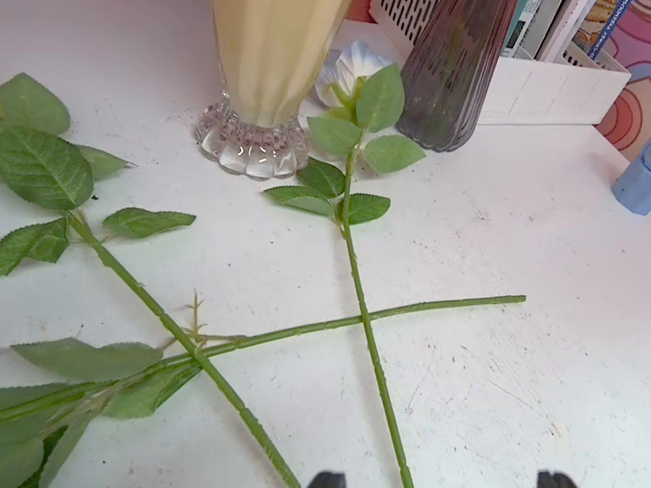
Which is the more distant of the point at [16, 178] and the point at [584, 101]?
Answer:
the point at [584, 101]
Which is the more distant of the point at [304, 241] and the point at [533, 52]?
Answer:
the point at [533, 52]
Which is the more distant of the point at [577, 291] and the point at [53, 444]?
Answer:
the point at [577, 291]
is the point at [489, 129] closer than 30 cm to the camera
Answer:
no
